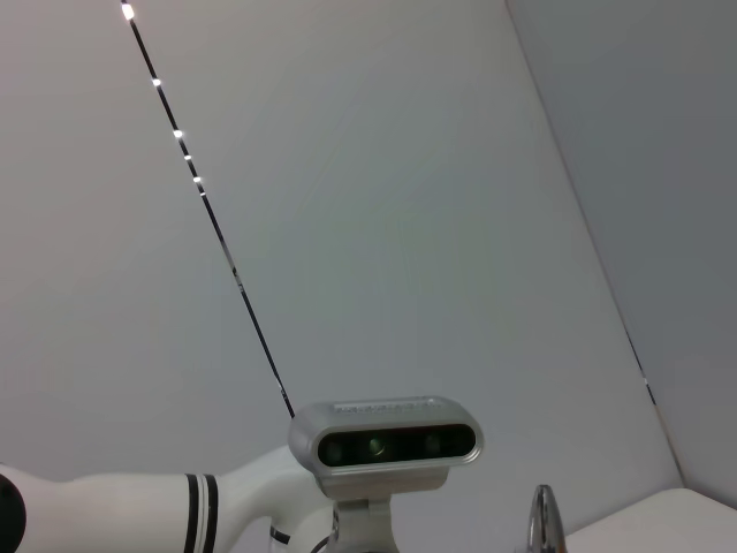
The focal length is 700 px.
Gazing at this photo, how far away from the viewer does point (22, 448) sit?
28.36 inches

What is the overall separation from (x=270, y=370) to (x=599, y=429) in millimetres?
393

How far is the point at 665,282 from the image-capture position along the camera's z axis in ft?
2.34

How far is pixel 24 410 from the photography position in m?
0.72

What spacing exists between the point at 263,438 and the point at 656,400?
0.46 metres

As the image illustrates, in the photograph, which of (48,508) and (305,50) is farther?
(305,50)

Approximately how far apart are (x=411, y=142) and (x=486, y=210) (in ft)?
0.38

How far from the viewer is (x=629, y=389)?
2.736 ft

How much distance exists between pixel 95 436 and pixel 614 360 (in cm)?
58.7

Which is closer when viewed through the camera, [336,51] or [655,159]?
[655,159]

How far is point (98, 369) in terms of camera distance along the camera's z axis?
29.00 inches

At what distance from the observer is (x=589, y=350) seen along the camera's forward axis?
825 millimetres

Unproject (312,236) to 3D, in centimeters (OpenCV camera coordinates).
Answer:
(-7.1, -4.6, 77.8)

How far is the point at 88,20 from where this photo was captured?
73.5cm

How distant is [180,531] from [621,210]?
0.54 m

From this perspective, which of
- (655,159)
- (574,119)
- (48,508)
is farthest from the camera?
(574,119)

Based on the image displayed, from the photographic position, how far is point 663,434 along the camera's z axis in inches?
33.06

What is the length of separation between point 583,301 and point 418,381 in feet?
0.71

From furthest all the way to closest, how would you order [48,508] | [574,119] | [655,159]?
[574,119]
[655,159]
[48,508]

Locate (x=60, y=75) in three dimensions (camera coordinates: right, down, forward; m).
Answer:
(-0.328, -0.210, 0.731)

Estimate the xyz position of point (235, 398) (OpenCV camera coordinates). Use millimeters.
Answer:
(-154, 131, 764)

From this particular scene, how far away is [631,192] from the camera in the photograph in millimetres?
708

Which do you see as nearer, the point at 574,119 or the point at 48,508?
the point at 48,508
